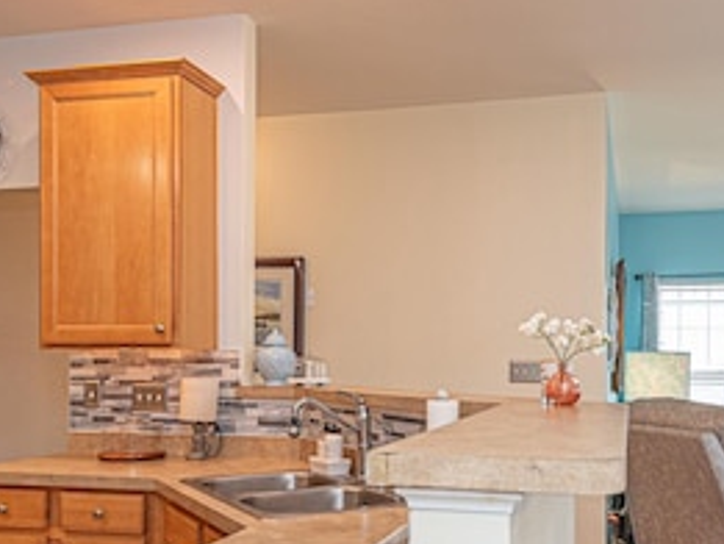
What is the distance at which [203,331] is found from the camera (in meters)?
3.53

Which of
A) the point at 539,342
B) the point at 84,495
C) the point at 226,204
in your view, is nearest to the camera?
the point at 84,495

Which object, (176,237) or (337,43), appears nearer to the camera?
(176,237)

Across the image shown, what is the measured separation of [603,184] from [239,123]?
6.18ft

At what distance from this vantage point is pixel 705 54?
4010 mm

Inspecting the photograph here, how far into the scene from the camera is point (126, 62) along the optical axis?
3663 mm

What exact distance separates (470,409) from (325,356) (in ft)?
8.41

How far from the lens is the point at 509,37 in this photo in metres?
3.82

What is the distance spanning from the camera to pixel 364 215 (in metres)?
4.97

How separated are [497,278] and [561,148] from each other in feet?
2.31

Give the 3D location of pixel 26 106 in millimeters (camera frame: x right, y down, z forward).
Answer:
(-1325, -642, 3819)

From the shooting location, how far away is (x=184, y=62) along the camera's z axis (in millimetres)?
3388

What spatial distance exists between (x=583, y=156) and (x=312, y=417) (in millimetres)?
2016

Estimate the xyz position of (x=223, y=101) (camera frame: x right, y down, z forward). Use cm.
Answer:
(-52, -64, 364)

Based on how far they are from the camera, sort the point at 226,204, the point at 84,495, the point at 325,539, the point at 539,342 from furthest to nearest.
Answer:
the point at 539,342 → the point at 226,204 → the point at 84,495 → the point at 325,539

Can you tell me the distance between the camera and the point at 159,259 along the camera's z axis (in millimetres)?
3314

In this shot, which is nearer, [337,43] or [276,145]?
[337,43]

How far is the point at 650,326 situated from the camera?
27.4 feet

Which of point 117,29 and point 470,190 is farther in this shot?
point 470,190

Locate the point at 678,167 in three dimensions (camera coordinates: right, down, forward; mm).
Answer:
(2171, -701, 6468)

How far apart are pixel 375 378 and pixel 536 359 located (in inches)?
33.1

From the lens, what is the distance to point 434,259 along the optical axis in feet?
15.8

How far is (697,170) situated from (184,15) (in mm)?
4185
